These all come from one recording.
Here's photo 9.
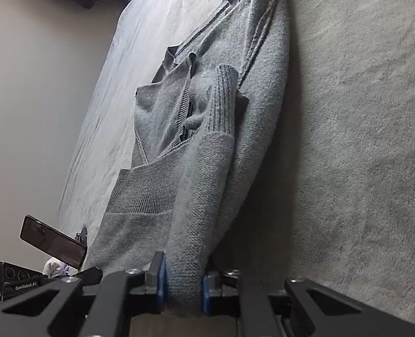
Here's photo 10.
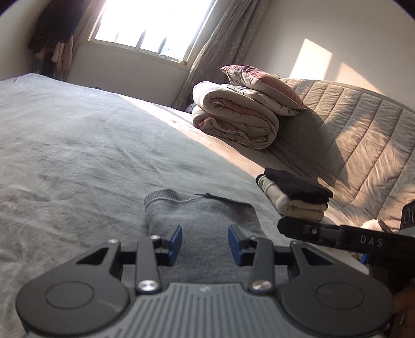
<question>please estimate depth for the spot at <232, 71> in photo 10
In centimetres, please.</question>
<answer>Approximately 124 cm</answer>
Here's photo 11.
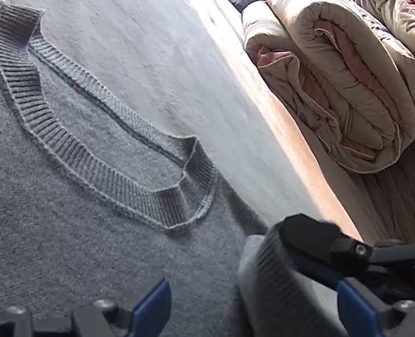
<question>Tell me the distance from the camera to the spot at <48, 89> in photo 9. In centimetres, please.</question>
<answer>Approximately 179 cm</answer>
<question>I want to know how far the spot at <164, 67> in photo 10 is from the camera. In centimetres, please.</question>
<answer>Approximately 206 cm</answer>
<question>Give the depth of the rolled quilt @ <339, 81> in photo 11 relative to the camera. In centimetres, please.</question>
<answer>Approximately 87 cm</answer>
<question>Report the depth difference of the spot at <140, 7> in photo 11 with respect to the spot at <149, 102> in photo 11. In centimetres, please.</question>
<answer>Approximately 13 cm</answer>
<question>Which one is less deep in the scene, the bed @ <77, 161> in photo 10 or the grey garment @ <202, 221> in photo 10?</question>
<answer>The grey garment</answer>
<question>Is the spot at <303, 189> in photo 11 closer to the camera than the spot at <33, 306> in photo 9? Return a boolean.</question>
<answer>False</answer>
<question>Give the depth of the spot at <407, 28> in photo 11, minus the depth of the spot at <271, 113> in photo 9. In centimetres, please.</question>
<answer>73 cm</answer>
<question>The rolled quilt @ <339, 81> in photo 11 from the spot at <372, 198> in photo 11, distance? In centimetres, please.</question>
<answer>Approximately 34 cm</answer>
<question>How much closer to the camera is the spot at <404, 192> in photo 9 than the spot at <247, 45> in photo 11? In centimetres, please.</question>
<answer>76 cm</answer>
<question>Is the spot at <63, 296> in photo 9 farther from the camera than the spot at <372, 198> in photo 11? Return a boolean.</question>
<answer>False</answer>
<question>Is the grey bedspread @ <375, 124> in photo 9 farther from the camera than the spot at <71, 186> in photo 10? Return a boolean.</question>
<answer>False</answer>
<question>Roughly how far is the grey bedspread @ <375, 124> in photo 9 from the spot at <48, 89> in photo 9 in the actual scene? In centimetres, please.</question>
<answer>Approximately 211 cm</answer>
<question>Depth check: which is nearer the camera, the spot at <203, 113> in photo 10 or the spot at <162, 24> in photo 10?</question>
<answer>The spot at <203, 113> in photo 10</answer>
